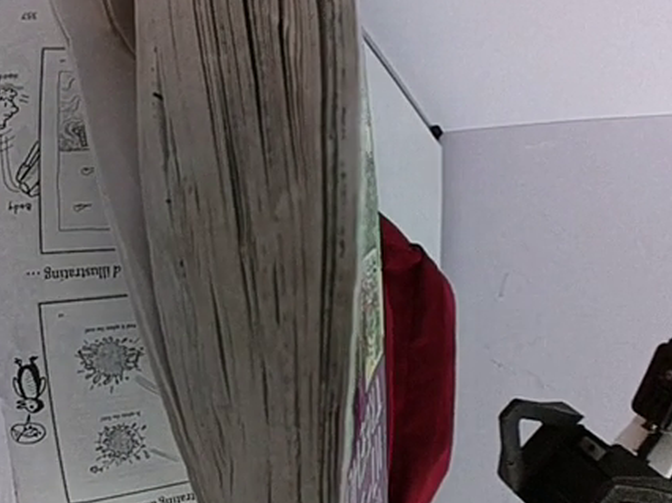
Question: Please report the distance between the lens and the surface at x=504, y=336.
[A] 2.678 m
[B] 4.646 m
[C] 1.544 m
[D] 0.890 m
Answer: D

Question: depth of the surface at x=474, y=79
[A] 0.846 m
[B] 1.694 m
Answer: A

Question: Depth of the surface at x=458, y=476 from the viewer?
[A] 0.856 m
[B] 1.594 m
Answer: A

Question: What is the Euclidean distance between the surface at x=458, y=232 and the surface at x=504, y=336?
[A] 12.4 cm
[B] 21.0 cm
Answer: B

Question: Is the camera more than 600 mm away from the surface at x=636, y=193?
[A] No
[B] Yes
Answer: B

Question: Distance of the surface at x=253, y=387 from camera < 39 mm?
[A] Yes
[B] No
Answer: B

